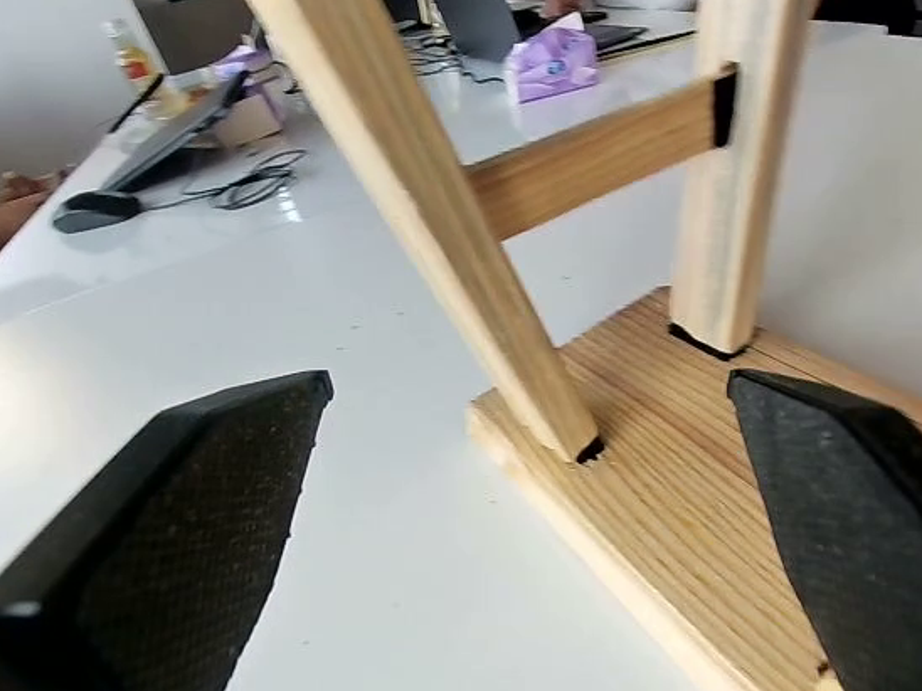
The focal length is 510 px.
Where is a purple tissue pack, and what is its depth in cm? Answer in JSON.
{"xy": [552, 63], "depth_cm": 68.0}
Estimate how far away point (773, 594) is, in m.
0.157
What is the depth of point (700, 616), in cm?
15.5
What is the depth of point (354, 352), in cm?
33.2
